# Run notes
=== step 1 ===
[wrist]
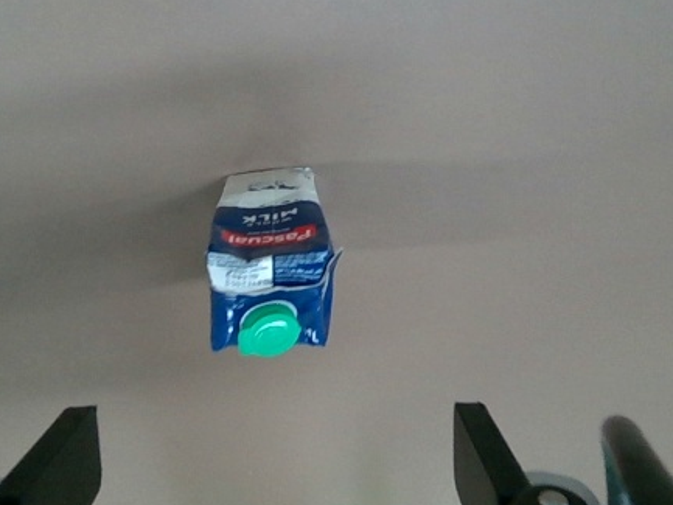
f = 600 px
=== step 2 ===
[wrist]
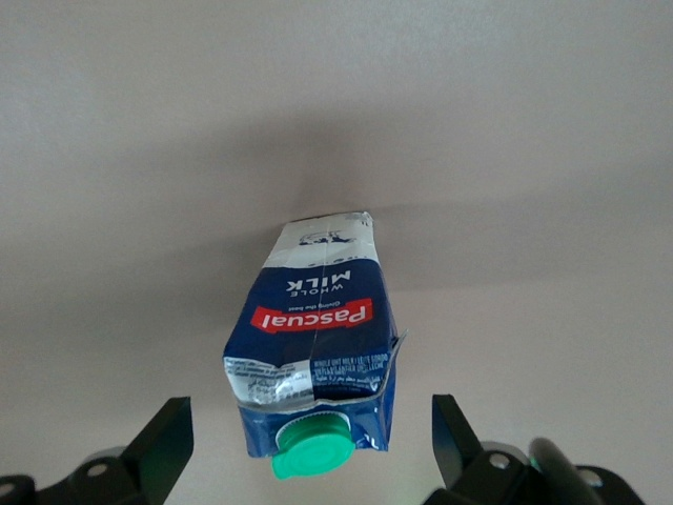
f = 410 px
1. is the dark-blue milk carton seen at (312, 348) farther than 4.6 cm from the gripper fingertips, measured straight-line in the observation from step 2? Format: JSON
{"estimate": false}
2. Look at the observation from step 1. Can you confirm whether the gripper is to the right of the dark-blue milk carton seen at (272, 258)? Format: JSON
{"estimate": true}
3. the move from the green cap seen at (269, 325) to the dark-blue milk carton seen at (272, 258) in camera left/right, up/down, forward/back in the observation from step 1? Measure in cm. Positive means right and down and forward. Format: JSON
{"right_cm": 0.2, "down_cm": -3.7, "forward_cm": -0.5}
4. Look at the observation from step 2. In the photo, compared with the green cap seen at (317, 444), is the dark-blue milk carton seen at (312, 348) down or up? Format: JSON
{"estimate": "up"}
